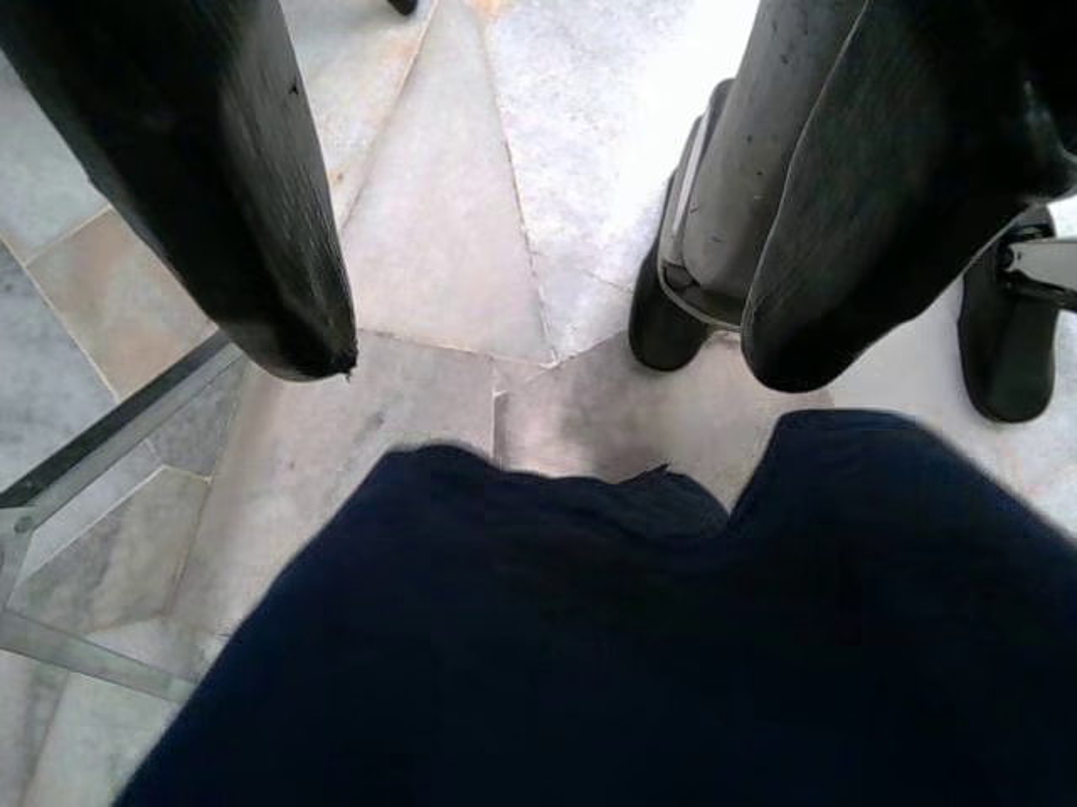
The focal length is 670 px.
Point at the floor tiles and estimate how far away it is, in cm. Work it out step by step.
Location: (455, 217)
Edge pixels: (352, 212), (513, 178)
Apparent size = sqrt((513 - 352)**2 + (212 - 178)**2) = 165 px
Real size ~ 15.1 cm
Depth = focal length * real size / apparent size = 670 * 15.1 / 165 = 61.3 cm
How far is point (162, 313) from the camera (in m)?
0.63
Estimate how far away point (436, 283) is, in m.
0.61
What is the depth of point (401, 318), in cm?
61.0
